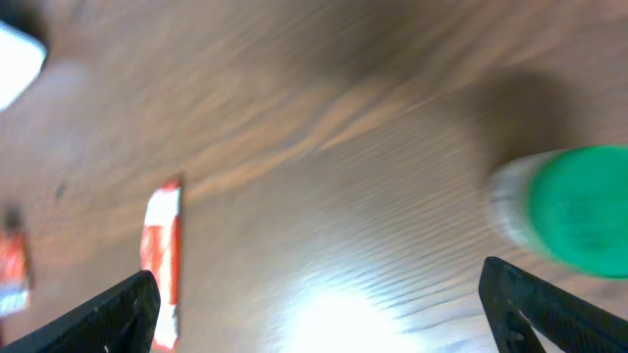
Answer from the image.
* **the green-lidded jar sideways distance from gripper:** 120 mm right.
* **fingertips to the green-lidded jar along approach axis:** 65 mm.
